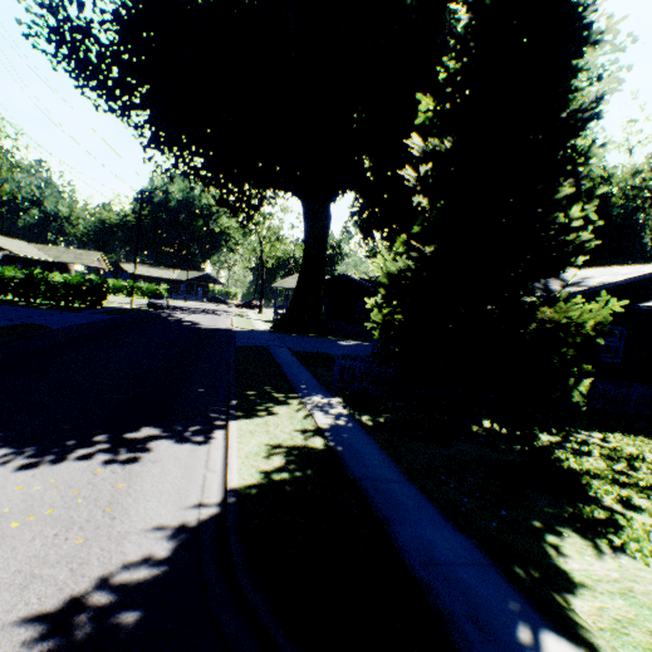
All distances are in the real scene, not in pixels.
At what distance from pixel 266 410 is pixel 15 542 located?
6415 millimetres

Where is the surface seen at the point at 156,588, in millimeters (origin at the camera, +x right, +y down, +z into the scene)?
(-1713, 2639, 3921)

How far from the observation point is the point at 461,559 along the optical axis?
5.06 m

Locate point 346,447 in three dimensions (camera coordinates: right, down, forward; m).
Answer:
(0.39, 2.57, 8.44)

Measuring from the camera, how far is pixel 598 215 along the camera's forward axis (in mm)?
39469

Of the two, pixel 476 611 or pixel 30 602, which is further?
pixel 476 611

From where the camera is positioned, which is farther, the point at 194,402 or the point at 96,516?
the point at 194,402

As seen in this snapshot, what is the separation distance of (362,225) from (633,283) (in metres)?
28.2

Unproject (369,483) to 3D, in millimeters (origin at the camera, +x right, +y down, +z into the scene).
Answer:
(723, 2692, 6901)

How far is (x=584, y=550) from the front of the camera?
5.94m

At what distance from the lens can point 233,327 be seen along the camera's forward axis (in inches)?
1361

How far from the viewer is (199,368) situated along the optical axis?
15119 mm

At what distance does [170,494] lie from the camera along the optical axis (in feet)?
19.0

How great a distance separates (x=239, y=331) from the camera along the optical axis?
104 ft

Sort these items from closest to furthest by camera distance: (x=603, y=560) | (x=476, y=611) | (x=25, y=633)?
(x=25, y=633)
(x=476, y=611)
(x=603, y=560)

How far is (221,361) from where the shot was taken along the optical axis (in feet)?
57.2

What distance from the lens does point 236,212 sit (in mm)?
33762

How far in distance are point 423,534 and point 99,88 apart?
1259 inches

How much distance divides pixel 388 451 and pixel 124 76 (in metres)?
31.5

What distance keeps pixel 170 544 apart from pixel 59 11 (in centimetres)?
3649

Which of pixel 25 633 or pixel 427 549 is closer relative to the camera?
pixel 25 633

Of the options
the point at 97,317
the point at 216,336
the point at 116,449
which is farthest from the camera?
the point at 97,317

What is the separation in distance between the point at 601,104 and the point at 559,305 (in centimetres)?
490
